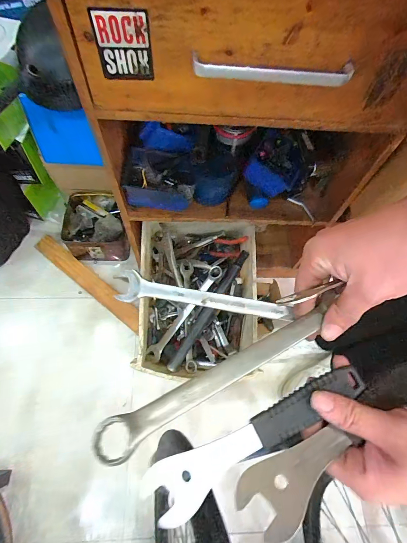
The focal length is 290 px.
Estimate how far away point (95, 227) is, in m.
0.912
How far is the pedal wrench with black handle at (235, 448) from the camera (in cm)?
23.4
